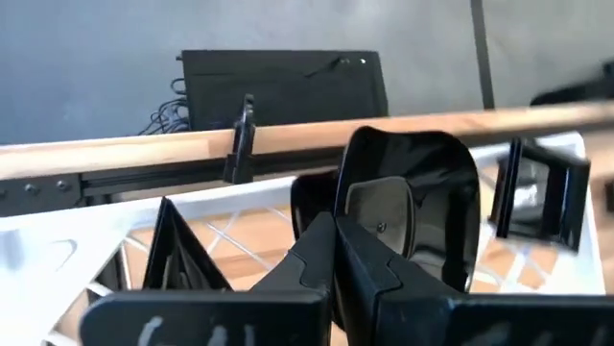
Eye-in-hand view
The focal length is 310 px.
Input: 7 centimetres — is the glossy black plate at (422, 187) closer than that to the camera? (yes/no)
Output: no
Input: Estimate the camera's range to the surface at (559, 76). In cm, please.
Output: It's about 144.7 centimetres away.
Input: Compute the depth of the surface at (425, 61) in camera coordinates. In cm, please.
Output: Around 124.7 centimetres.
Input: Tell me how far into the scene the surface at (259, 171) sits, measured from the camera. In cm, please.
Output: It's roughly 28.6 centimetres from the lens.
